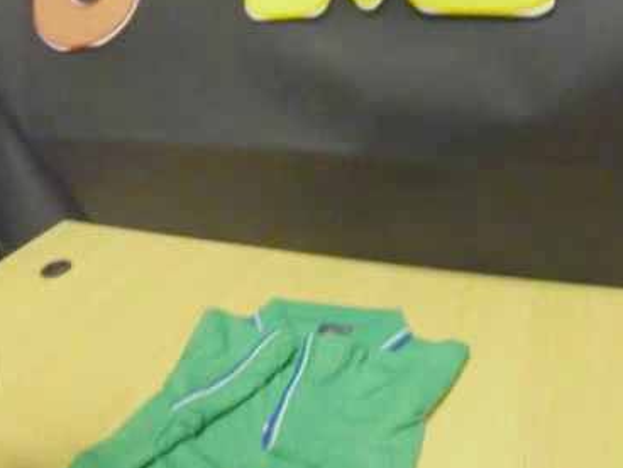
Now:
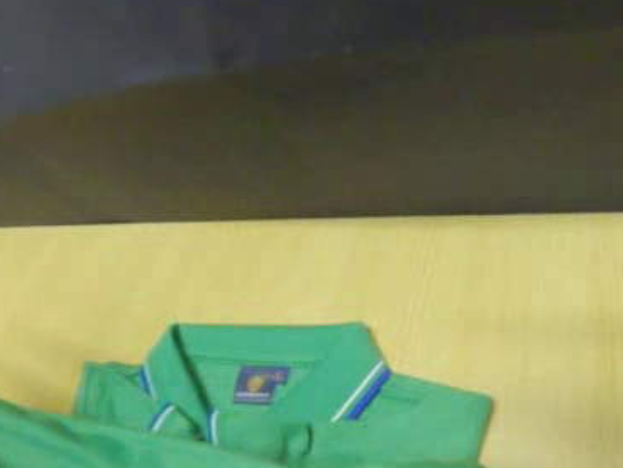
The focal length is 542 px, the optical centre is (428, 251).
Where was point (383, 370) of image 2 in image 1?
[408, 332]
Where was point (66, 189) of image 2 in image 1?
[201, 206]
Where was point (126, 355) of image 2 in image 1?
[238, 310]
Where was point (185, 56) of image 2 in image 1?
[342, 143]
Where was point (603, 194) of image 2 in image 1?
[545, 262]
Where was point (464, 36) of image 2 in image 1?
[489, 162]
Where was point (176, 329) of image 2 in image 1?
[279, 302]
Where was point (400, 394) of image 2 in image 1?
[420, 343]
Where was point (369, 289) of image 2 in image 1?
[403, 296]
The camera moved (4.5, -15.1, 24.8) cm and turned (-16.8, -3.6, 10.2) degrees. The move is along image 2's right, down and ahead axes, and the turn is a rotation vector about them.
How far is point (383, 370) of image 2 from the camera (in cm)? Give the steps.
In image 1: (408, 332)
Lens distortion: too large to triangulate
Depth by eye ≈ 31.0 cm
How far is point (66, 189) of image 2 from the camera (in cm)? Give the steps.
In image 1: (201, 206)
Lens distortion: too large to triangulate
Depth by eye ≈ 42.2 cm
